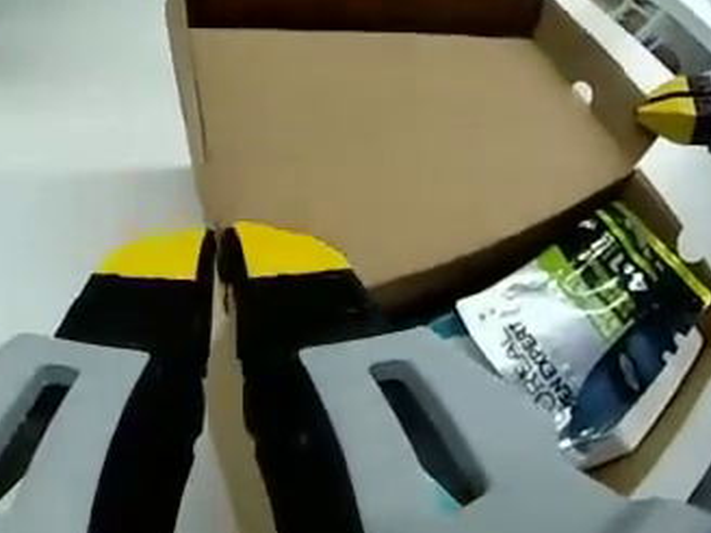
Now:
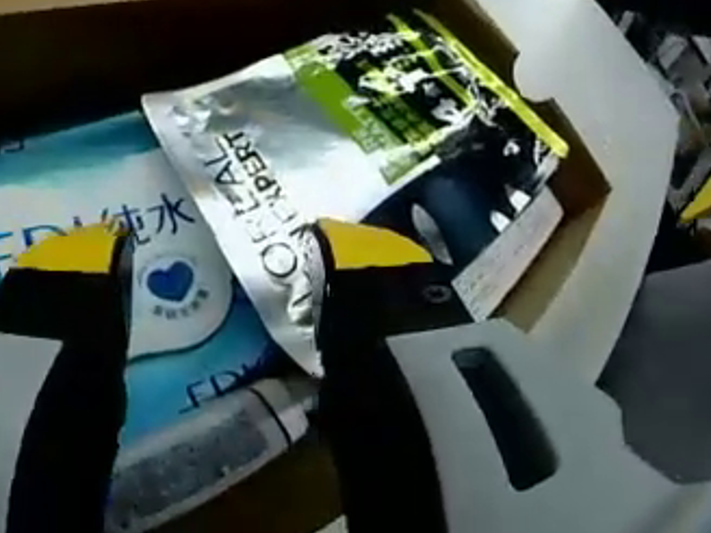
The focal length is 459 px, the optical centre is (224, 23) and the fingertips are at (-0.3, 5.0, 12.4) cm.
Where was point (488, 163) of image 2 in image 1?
[663, 318]
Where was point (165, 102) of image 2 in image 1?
[470, 302]
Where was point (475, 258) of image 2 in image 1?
[650, 386]
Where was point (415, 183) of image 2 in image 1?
[621, 339]
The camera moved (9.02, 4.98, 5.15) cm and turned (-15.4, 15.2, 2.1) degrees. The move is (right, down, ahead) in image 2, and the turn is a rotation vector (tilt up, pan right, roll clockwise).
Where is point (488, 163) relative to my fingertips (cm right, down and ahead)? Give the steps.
In image 1: (663, 318)
Lens distortion: too large to triangulate
Depth ≈ 16.0 cm
Right of the camera ≈ 10.9 cm
Down from the camera ≈ 5.8 cm
From the fingertips = (right, down, depth) − fingertips = (10.9, 5.8, 16.0) − (-0.3, 5.0, 12.4) = (11.2, 0.8, 3.6) cm
Between the fingers? no
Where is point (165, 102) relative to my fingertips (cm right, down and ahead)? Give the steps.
In image 1: (470, 302)
Lens distortion: too large to triangulate
Depth ≈ 16.4 cm
Right of the camera = (x − centre x) × depth ÷ focal length = (165 − 224) × 16.4 ÷ 459 = -2.1 cm
Down from the camera = (y − centre y) × depth ÷ focal length = (102 − 23) × 16.4 ÷ 459 = 2.8 cm
From the fingertips = (right, down, depth) − fingertips = (-2.1, 2.8, 16.4) − (-0.3, 5.0, 12.4) = (-1.8, -2.2, 4.0) cm
Between the fingers? no
